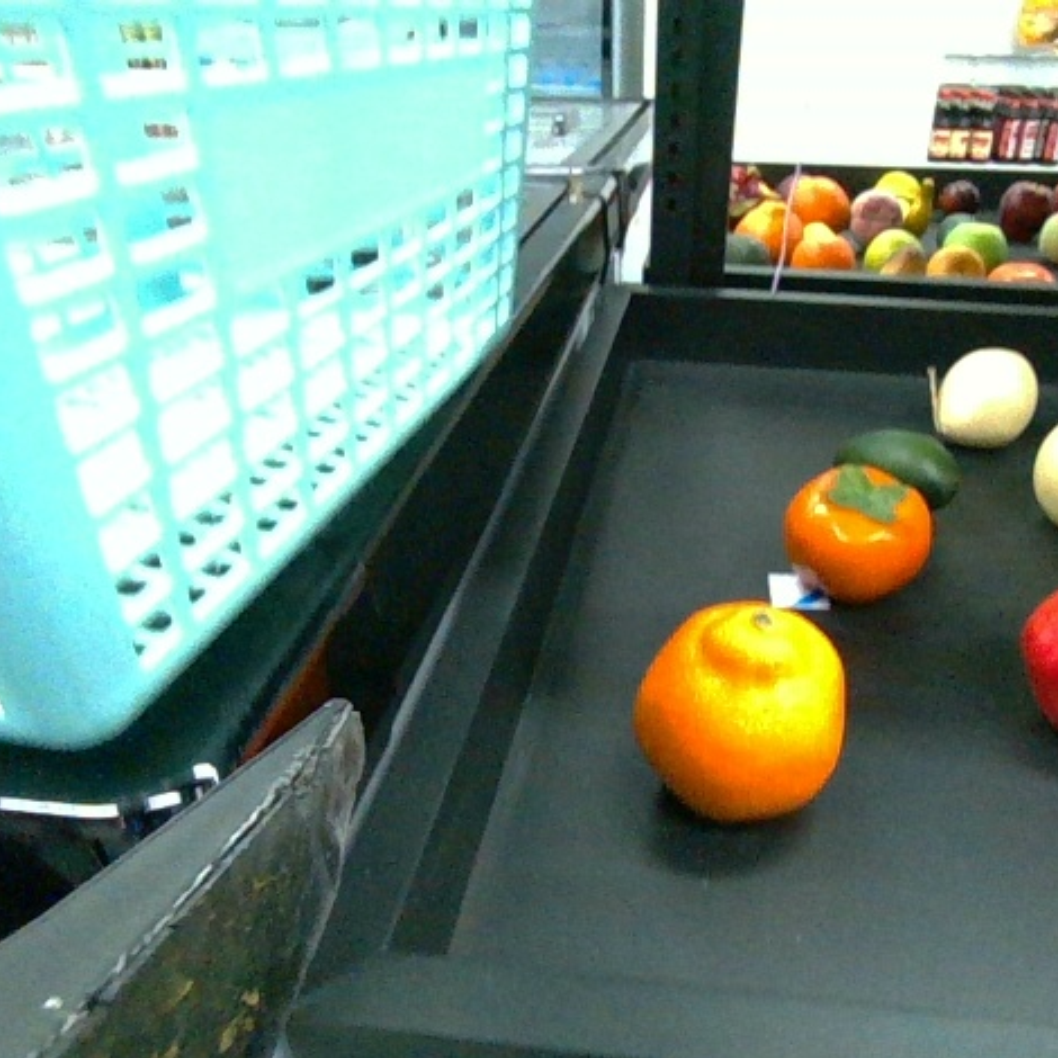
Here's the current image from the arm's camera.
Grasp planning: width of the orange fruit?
Around 3.8 inches
